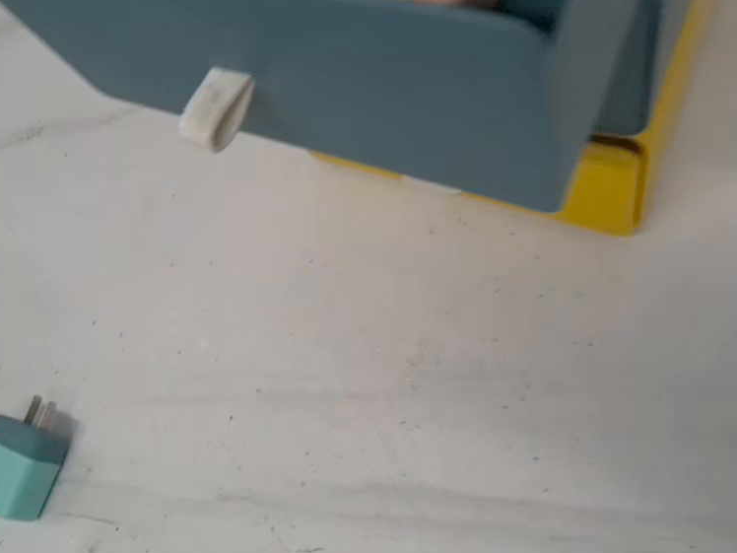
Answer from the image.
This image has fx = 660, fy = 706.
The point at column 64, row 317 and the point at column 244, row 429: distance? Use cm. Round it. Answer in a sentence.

The actual distance between the point at column 64, row 317 and the point at column 244, row 429 is close to 16 centimeters.

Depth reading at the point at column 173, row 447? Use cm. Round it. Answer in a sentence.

The point at column 173, row 447 sits 36 centimeters from the camera.

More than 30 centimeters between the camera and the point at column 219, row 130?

No.

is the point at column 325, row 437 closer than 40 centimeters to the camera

Yes.

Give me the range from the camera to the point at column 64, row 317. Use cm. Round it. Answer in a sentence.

The point at column 64, row 317 appears at a camera distance of 42 centimeters.

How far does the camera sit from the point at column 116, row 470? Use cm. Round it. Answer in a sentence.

Relative to the camera, the point at column 116, row 470 sits at a depth of 36 centimeters.

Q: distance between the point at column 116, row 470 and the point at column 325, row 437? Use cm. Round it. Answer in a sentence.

The Euclidean distance from the point at column 116, row 470 to the point at column 325, row 437 measures 12 centimeters.

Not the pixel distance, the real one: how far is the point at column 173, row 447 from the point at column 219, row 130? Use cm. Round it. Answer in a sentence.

Between the point at column 173, row 447 and the point at column 219, row 130, the distance is 22 centimeters.

